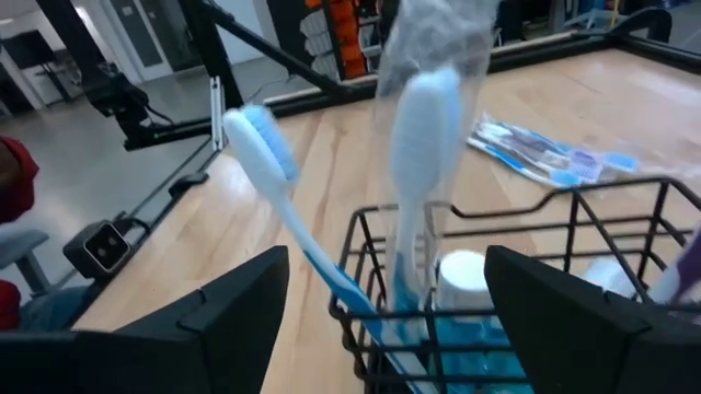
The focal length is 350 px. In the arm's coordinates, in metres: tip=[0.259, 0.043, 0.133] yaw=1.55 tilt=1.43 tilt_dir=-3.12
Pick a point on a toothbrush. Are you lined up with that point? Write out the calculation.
Toothbrush: at (264, 153)
Going straight down, the gripper lands: below the picture
Error right in the picture ≈ -0.026 m
Error up in the picture ≈ 0.006 m
Picture right, in the arm's axes = (cos(yaw), sin(yaw)) = (cos(1.55), sin(1.55)) = (0.021, 1.000)
Picture up, in the arm's axes = (-sin(yaw), cos(yaw)) = (-1.000, 0.021)
Move = error right × picture right + error up × picture up = -0.026 × (0.021, 1.000) + 0.006 × (-1.000, 0.021) = (-0.007, -0.026) m
New position = tip + move = (0.259, 0.043) + (-0.007, -0.026) = (0.252, 0.017) m
Distance to move = √((-0.007)² + (-0.026)²) = 0.027 m
Lined up (within 0.02 m)? 0.027 ≥ 0.02, so no
